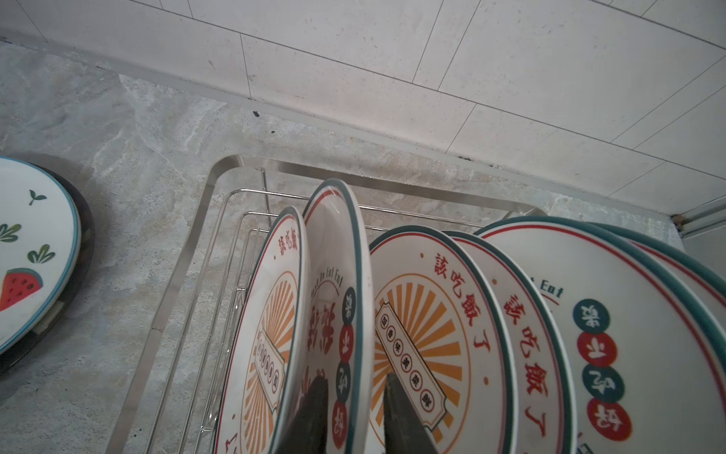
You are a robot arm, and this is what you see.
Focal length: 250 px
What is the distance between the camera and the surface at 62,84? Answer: 34.0cm.
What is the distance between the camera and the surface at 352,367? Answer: 7.6cm.
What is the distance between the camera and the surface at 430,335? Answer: 16.1cm.
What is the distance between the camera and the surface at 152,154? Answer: 32.1cm.
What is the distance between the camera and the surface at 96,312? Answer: 24.5cm.
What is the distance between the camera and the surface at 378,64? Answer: 34.1cm.
